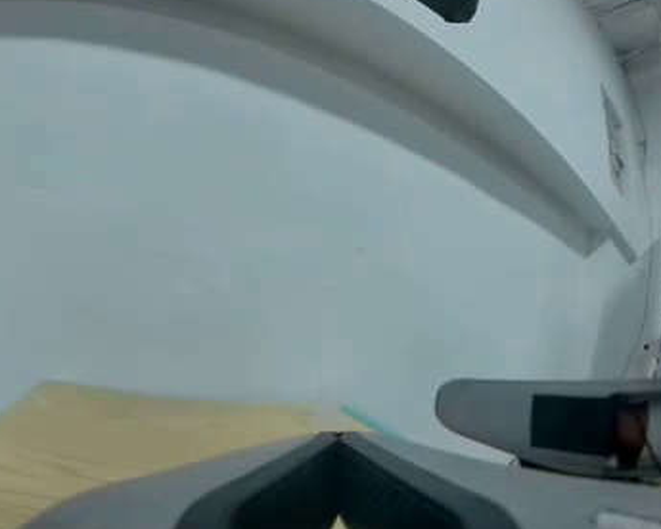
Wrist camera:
| the spot at pixel x=307, y=62 distance from lens | 0.509 m |
| the spot at pixel x=179, y=144 distance from lens | 0.418 m |
| the spot at pixel x=311, y=336 distance from lens | 0.527 m |
| the spot at pixel x=418, y=142 distance from lens | 0.634 m |
| the spot at pixel x=240, y=276 distance from lens | 0.469 m |
| the spot at pixel x=447, y=301 distance from lens | 0.684 m |
| camera depth of the spot at pixel x=386, y=50 | 0.507 m |
